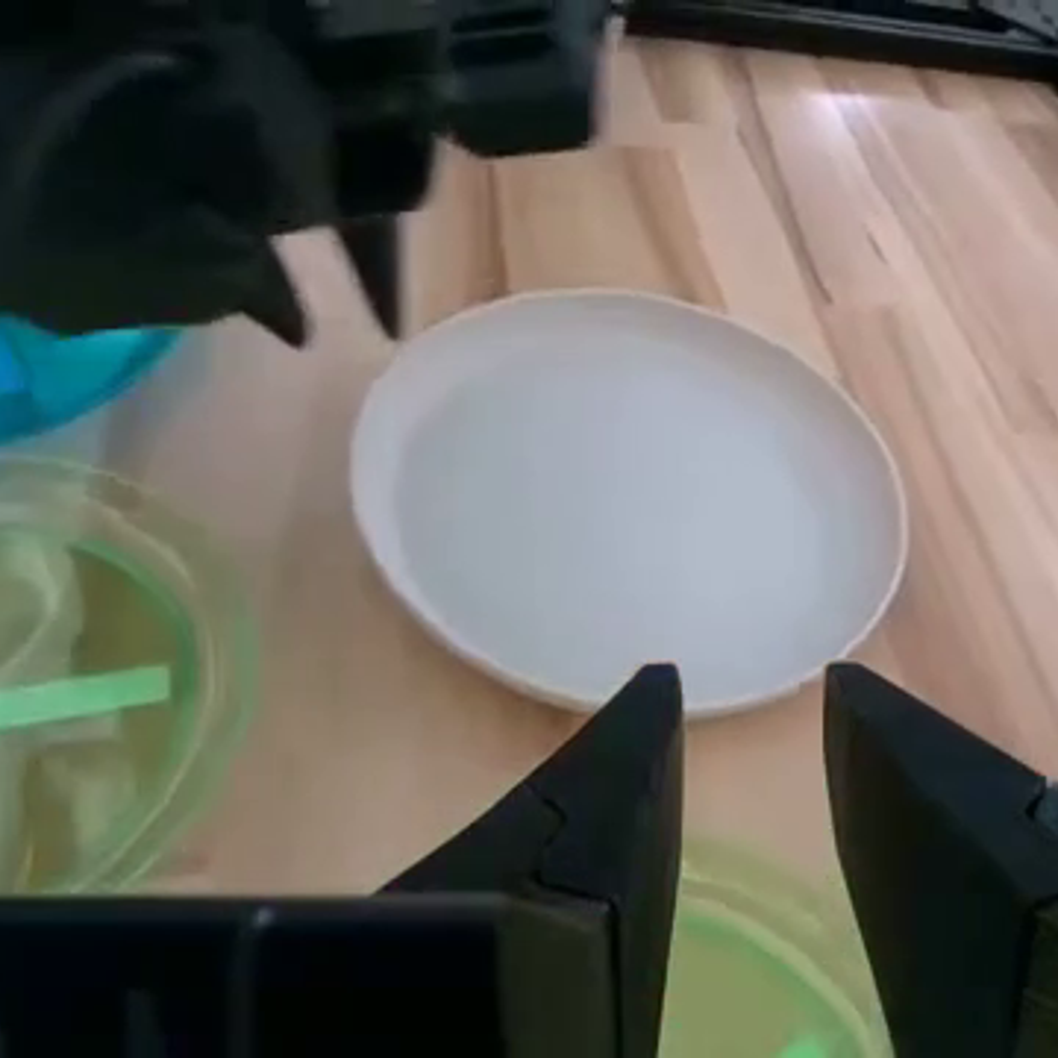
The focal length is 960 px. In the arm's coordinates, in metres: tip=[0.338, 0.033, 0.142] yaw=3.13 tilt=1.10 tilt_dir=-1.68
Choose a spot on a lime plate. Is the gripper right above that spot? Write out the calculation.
Lime plate: at (753, 941)
Going straight down, the gripper lands at: (597, 1046)
Offset right in the image ~ 0.040 m
Offset up in the image ~ 0.026 m
Image right, in the arm's axes = (cos(yaw), sin(yaw)) = (cos(3.13), sin(3.13)) = (-1.000, 0.012)
Image up, in the arm's axes = (-sin(yaw), cos(yaw)) = (-0.012, -1.000)
Move = offset right * image right + offset up * image up = 0.040 * (-1.000, 0.012) + 0.026 * (-0.012, -1.000) = (-0.040, -0.026) m
Target = tip + move = (0.338, 0.033) + (-0.040, -0.026) = (0.298, 0.007) m
Length of the move = sqrt((-0.040)**2 + (-0.026)**2) = 0.048 m
Lined up (within 0.02 m)? 0.048 >= 0.02, so no
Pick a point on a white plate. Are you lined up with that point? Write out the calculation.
White plate: at (621, 504)
Going straight down, the gripper lands at: (597, 1046)
Offset right in the image ~ -0.001 m
Offset up in the image ~ 0.172 m
Image right, in the arm's axes = (cos(yaw), sin(yaw)) = (cos(3.13), sin(3.13)) = (-1.000, 0.012)
Image up, in the arm's axes = (-sin(yaw), cos(yaw)) = (-0.012, -1.000)
Move = offset right * image right + offset up * image up = -0.001 * (-1.000, 0.012) + 0.172 * (-0.012, -1.000) = (-0.001, -0.172) m
Target = tip + move = (0.338, 0.033) + (-0.001, -0.172) = (0.337, -0.139) m
Length of the move = sqrt((-0.001)**2 + (-0.172)**2) = 0.172 m
Lined up (within 0.02 m)? 0.172 >= 0.02, so no
